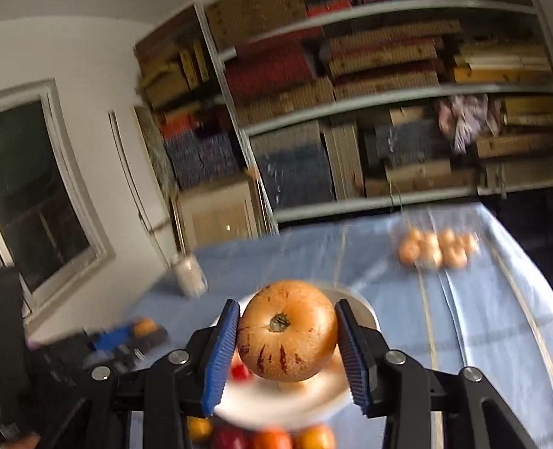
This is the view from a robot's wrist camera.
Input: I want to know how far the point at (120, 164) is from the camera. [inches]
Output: 55.8
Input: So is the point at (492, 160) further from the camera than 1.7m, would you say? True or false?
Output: false
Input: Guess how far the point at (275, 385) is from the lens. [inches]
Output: 11.5
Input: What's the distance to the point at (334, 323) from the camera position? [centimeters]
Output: 10.4
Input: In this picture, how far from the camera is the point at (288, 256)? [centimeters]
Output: 61.8
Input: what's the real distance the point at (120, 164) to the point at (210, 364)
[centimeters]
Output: 169.6
